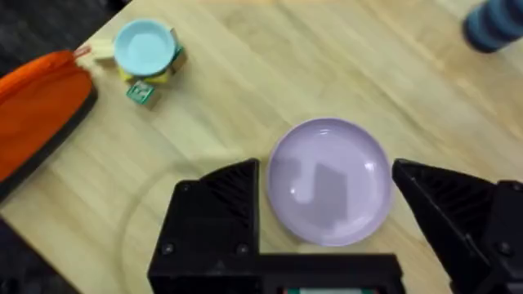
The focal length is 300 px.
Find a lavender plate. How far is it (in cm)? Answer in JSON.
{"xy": [329, 182], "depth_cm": 42.8}
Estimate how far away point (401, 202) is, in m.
0.43
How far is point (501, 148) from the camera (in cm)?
45.8
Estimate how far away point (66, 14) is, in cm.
123.8
